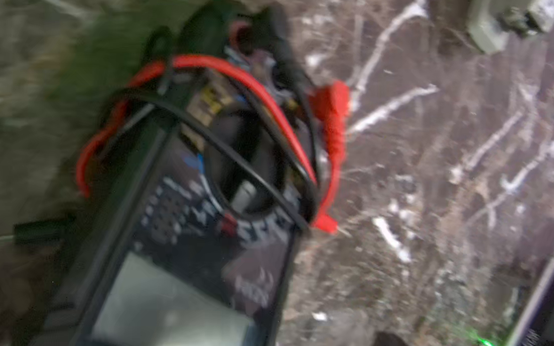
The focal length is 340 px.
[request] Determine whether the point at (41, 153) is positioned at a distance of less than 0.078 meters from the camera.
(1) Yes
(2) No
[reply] 2
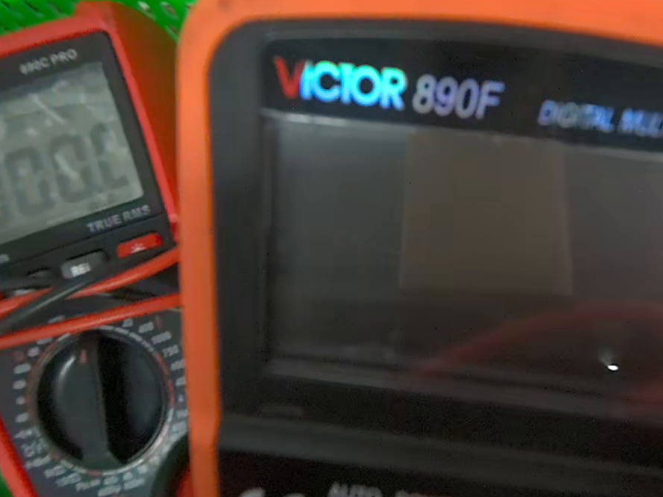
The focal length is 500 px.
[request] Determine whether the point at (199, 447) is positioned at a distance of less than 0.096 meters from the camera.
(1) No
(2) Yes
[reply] 2
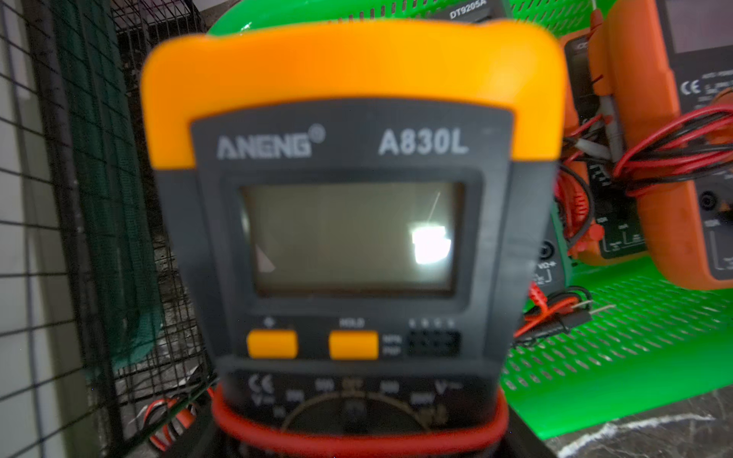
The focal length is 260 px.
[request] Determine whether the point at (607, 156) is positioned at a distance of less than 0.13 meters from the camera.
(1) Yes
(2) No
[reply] 2
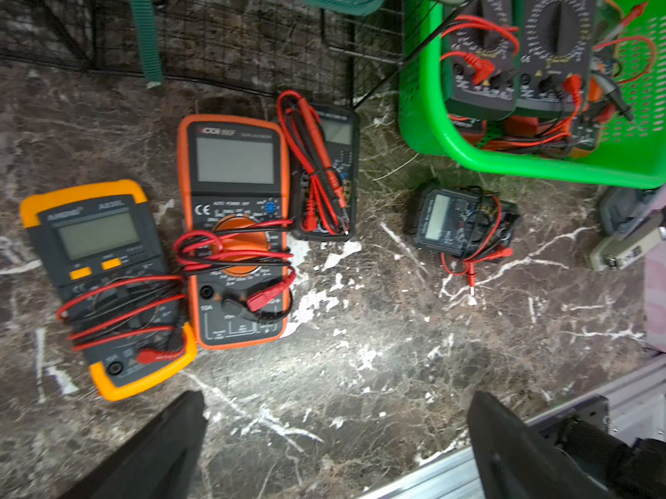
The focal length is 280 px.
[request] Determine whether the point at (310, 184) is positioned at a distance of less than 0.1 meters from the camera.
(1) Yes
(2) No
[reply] 2
